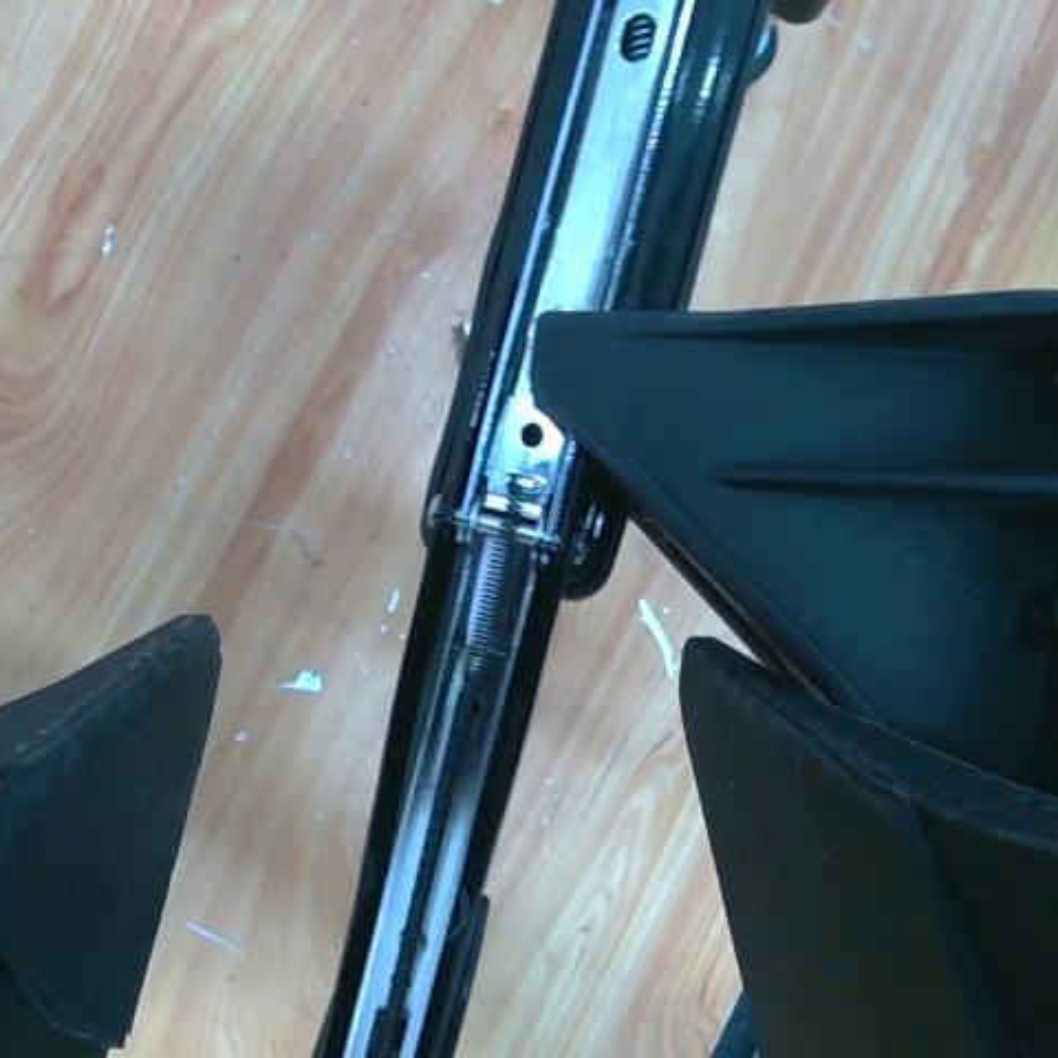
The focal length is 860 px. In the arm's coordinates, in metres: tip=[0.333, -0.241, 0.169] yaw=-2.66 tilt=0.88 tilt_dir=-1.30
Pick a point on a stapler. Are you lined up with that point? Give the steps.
Stapler: at (589, 221)
Spot straight below the gripper: (443, 643)
Offset right in the image ~ 0.019 m
Offset up in the image ~ 0.071 m
Image right, in the arm's axes = (cos(yaw), sin(yaw)) = (cos(-2.66), sin(-2.66)) = (-0.886, -0.463)
Image up, in the arm's axes = (-sin(yaw), cos(yaw)) = (0.463, -0.886)
Move = offset right * image right + offset up * image up = 0.019 * (-0.886, -0.463) + 0.071 * (0.463, -0.886) = (0.016, -0.072) m
New position = tip + move = (0.333, -0.241) + (0.016, -0.072) = (0.349, -0.313) m
Distance to move = sqrt(0.016**2 + (-0.072)**2) = 0.074 m
Lined up (within 0.02 m)? 0.074 >= 0.02, so no
